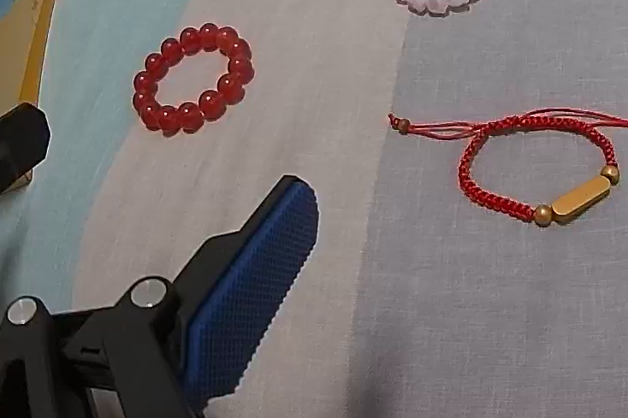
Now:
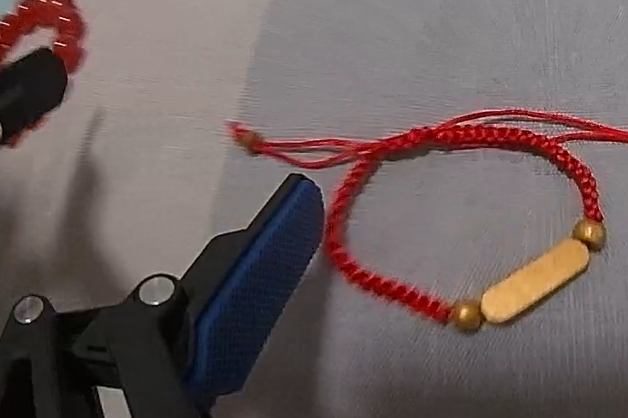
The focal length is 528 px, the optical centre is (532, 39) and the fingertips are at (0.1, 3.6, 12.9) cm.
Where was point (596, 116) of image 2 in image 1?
[612, 113]
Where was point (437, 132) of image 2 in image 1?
[521, 120]
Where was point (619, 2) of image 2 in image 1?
[624, 49]
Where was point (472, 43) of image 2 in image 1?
[535, 71]
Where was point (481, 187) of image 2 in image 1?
[547, 149]
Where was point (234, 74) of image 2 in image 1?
[383, 87]
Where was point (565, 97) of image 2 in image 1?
[593, 102]
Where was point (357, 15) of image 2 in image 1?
[463, 54]
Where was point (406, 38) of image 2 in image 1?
[496, 67]
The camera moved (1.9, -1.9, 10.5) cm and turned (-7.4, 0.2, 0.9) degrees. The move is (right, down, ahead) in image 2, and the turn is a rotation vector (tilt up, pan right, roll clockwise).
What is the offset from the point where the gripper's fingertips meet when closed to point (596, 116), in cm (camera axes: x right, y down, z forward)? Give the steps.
Match in image 1: (612, 113)
Lens distortion: small
With the camera's turn undone = (612, 113) rotated by (7.4, -0.2, -0.9) degrees = (610, 43)
Disparity in y = 43 − 116 = -73 px
Pixels from centre = 43 − 39 = 4 px
Depth = (focal length × move down − pixels from centre × move ahead) ÷ disparity = (528 × (-1.9) − 4 × 10.5) ÷ (-73) = (-1003.2 − 42) ÷ (-73) = -1045.2 ÷ (-73) = 14.3 cm
Right of the camera = (x − centre x) × depth ÷ focal length = (596 − 532) × 14.3 ÷ 528 = 1.7 cm
Down from the camera = (y − centre y) × depth ÷ focal length = (116 − 39) × 14.3 ÷ 528 = 2.1 cm
From the fingertips = (right, down, depth) − fingertips = (1.7, 2.1, 14.3) − (0.1, 3.6, 12.9) = (1.6, -1.5, 1.4) cm
Would closing now pinch that exact spot? no
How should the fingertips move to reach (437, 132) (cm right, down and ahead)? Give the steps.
Match in image 1: (521, 120)
Lens distortion: small
With the camera's turn undone = (521, 120) rotated by (7.4, -0.2, -0.9) degrees = (520, 51)
Disparity in x = 520 − 437 = 83 px
Pixels from centre = 520 − 532 = -12 px
Depth = (focal length × move right − pixels from centre × move ahead) ÷ disparity = (528 × 1.9 − (-12) × 10.5) ÷ 83 = (1003.2 − (-126)) ÷ 83 = 1129.2 ÷ 83 = 13.6 cm
Right of the camera = (x − centre x) × depth ÷ focal length = (437 − 532) × 13.6 ÷ 528 = -2.4 cm
Down from the camera = (y − centre y) × depth ÷ focal length = (132 − 39) × 13.6 ÷ 528 = 2.4 cm
From the fingertips = (right, down, depth) − fingertips = (-2.4, 2.4, 13.6) − (0.1, 3.6, 12.9) = (-2.5, -1.2, 0.7) cm
Would closing now pinch that exact spot? maybe
